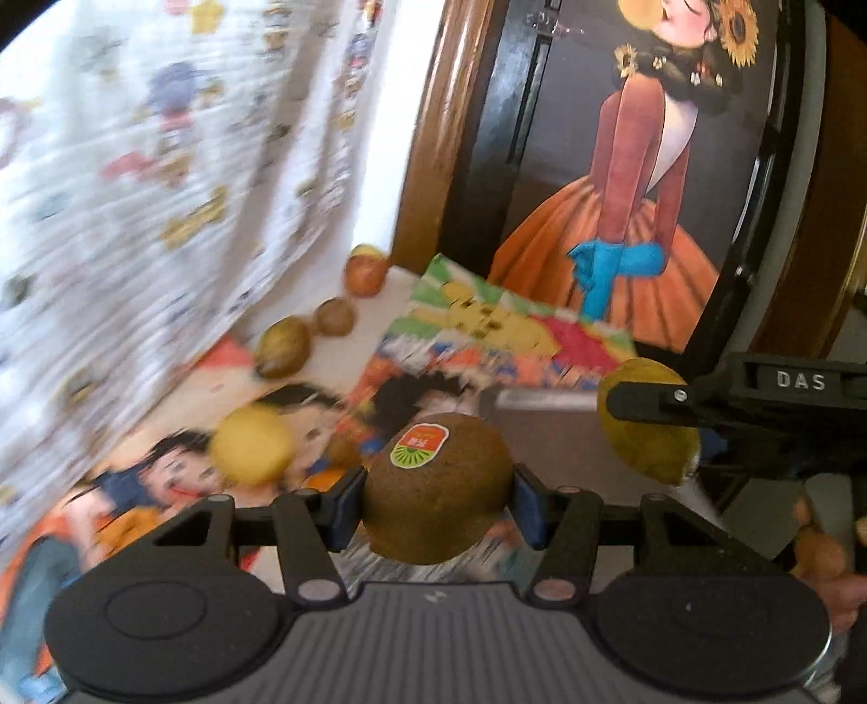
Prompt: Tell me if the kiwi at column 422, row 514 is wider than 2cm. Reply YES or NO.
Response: YES

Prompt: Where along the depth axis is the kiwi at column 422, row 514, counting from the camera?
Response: 11.3cm from the camera.

